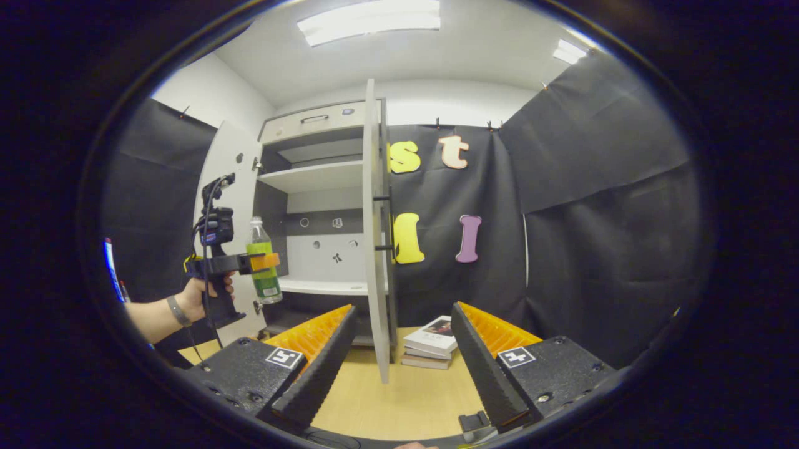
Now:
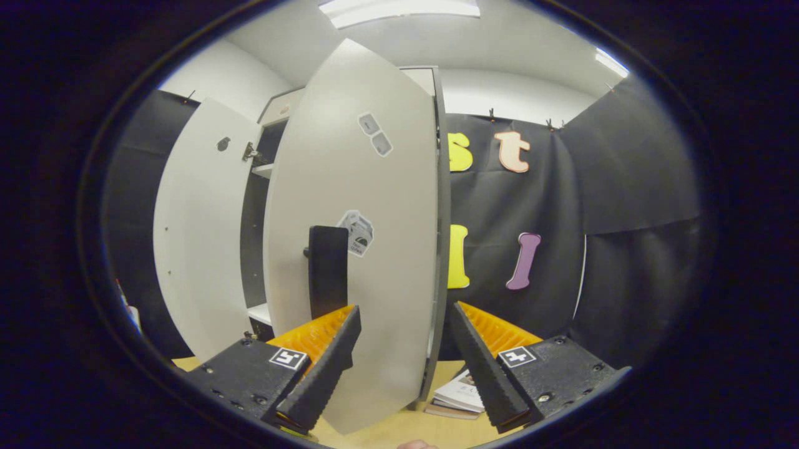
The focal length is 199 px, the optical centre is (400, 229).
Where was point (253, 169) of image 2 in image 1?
[258, 177]
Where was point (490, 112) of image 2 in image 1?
[437, 121]
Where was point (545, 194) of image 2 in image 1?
[483, 183]
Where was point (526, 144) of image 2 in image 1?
[465, 145]
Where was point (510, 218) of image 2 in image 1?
[454, 205]
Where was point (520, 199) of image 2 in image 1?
[461, 189]
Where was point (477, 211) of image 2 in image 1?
[426, 201]
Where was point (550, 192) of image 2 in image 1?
[487, 182]
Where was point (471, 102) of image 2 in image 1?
[423, 112]
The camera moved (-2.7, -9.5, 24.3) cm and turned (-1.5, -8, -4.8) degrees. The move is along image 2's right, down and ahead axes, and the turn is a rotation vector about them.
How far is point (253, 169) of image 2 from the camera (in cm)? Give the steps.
Match in image 1: (258, 177)
Lens distortion: too large to triangulate
Depth: about 41.5 cm
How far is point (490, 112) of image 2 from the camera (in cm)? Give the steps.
Match in image 1: (437, 121)
Lens distortion: too large to triangulate
Depth: about 89.7 cm
